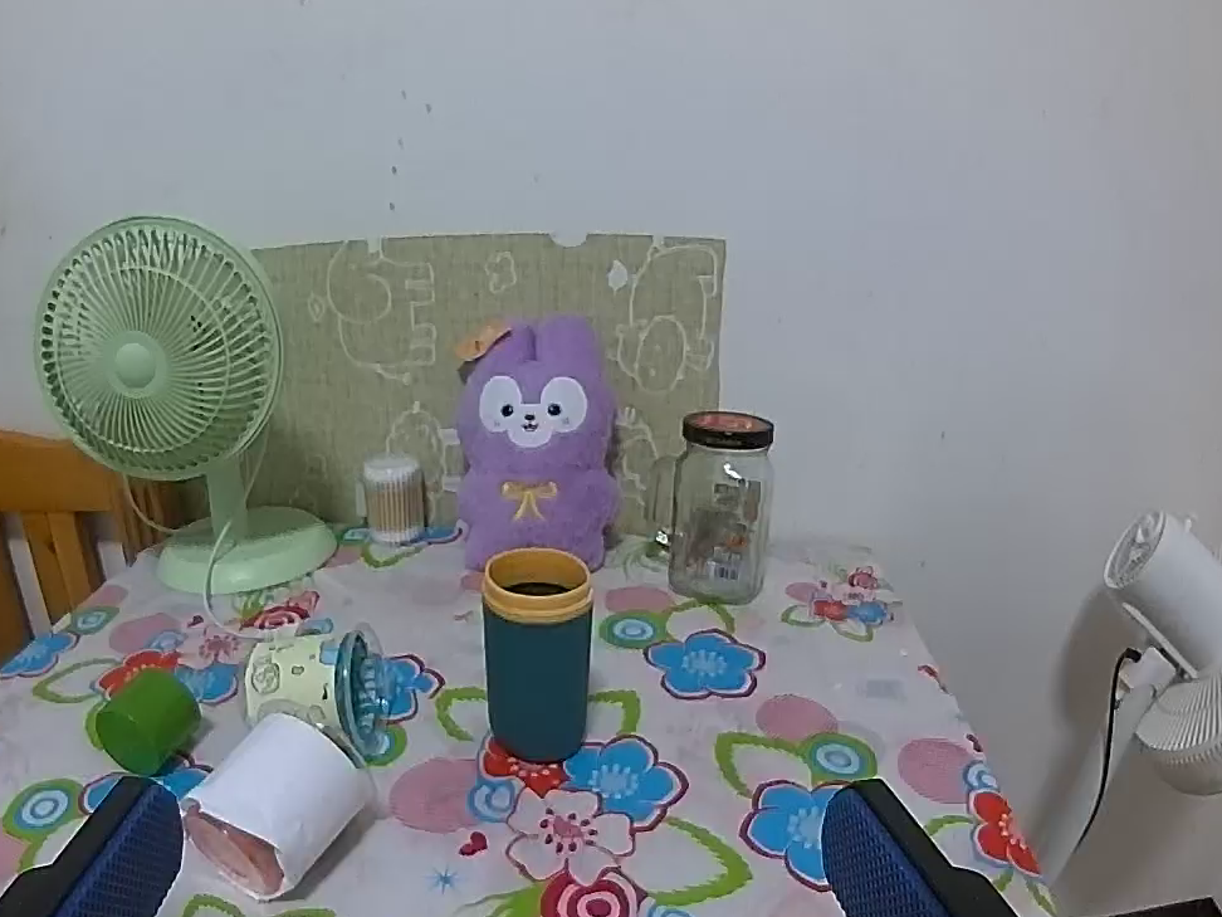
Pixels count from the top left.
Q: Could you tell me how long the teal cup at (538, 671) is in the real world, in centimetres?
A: Approx. 12.2 cm.
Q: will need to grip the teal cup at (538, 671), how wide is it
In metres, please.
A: Approx. 0.057 m.
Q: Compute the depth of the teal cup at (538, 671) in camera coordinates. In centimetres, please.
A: Approx. 40.8 cm.
